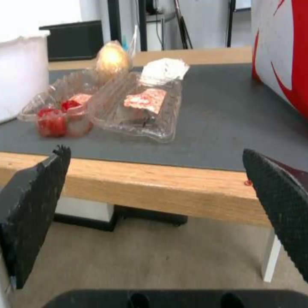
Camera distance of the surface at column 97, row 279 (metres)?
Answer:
1.01 metres
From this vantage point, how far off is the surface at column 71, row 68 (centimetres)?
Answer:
65 centimetres
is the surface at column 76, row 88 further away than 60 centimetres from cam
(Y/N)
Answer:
N
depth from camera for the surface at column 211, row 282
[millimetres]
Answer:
992 millimetres
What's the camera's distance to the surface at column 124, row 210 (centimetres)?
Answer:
132 centimetres
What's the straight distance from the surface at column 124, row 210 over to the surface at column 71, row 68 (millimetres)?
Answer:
823 millimetres
